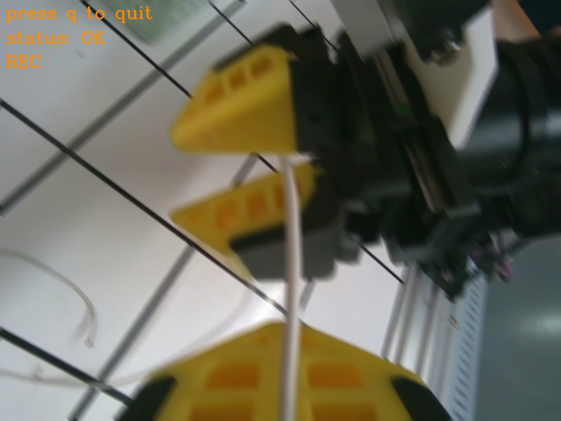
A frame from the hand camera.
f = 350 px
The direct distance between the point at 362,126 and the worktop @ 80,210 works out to 0.18 meters.
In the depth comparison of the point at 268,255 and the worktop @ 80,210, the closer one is the point at 268,255.
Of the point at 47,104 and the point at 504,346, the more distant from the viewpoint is the point at 504,346.
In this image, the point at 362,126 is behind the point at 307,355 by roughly 0.05 meters.
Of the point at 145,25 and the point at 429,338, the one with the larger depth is the point at 429,338.
